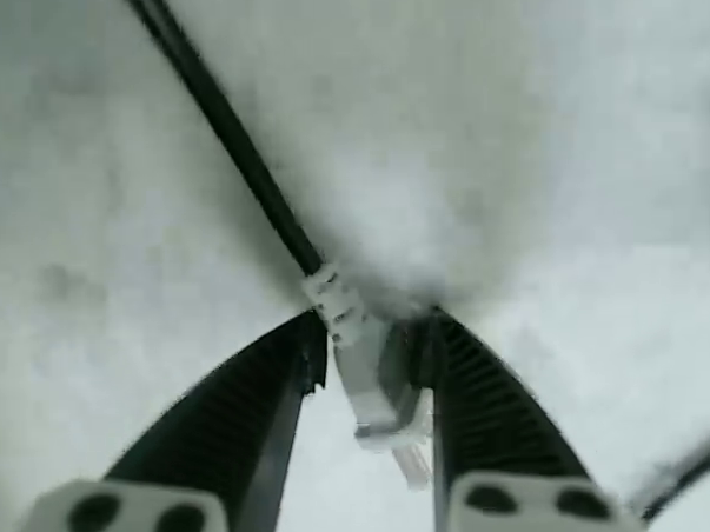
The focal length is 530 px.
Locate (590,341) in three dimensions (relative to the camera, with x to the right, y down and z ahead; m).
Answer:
(0.054, 0.017, 0.124)

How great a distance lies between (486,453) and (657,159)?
0.062m

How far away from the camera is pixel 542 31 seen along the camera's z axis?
9.0 centimetres

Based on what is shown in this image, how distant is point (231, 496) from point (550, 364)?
0.271ft

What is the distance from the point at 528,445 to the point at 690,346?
5.7 cm

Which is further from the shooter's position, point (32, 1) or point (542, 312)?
point (542, 312)

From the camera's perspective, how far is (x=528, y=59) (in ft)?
0.304

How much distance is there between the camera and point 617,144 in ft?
0.324

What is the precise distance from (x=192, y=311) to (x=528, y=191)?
3.37 inches

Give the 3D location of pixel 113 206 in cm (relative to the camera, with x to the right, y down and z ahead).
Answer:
(-5.5, -1.4, 12.2)

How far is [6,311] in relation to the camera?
14.6cm

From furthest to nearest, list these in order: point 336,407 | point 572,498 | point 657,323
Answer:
1. point 336,407
2. point 657,323
3. point 572,498

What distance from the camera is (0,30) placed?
102mm

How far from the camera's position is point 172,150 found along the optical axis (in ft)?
0.366

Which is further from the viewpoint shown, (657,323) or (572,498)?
(657,323)

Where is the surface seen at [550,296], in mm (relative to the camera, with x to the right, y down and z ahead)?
(43, 7, 119)

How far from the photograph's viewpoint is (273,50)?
9.8 centimetres

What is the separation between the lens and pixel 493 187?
0.107 metres

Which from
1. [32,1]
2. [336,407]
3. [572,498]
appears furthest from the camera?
[336,407]

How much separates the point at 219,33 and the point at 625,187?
0.268ft

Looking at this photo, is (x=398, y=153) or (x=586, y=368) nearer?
(x=398, y=153)

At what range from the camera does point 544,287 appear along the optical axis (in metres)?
0.118
